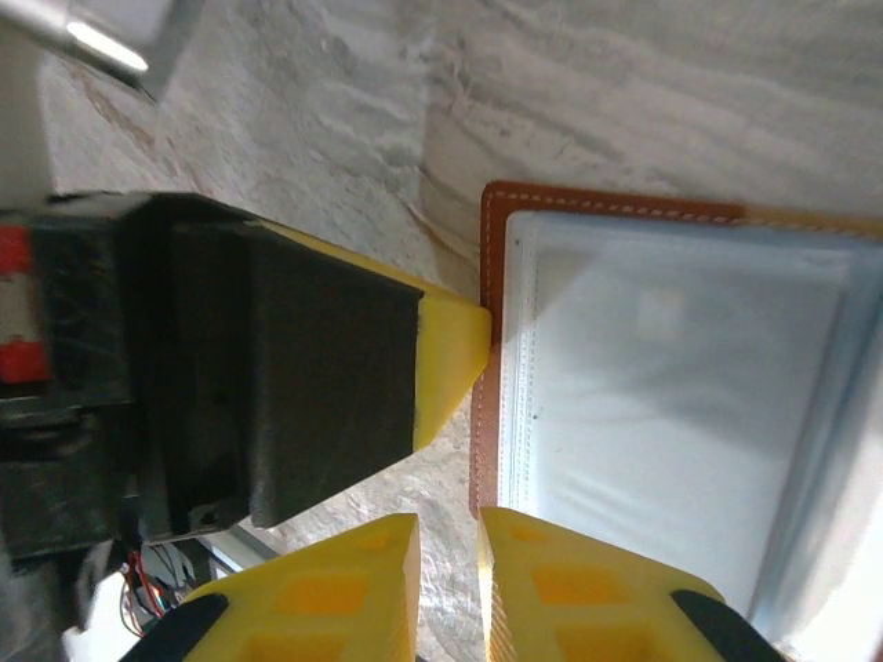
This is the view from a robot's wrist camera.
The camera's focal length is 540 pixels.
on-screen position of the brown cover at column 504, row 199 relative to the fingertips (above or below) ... above
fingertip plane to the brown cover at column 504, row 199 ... 6 centimeters
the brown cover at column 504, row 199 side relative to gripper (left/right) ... right
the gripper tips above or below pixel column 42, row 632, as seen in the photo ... above
